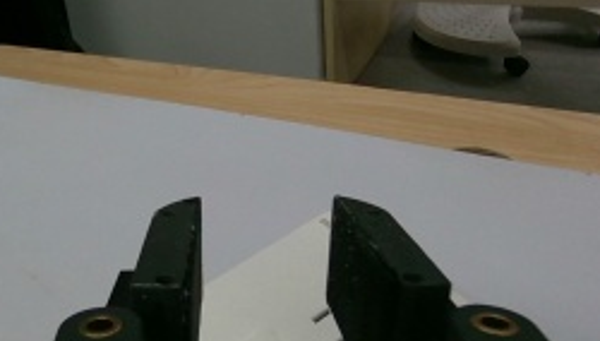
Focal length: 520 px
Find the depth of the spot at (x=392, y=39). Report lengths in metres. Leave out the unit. 2.003
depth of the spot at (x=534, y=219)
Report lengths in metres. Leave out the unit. 0.263
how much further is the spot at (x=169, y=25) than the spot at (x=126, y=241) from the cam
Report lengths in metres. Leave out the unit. 1.369
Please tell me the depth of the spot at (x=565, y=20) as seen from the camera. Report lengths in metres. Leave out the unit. 1.936
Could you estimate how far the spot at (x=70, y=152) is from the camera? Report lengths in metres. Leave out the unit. 0.336
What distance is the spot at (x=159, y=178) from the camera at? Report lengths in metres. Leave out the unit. 0.305
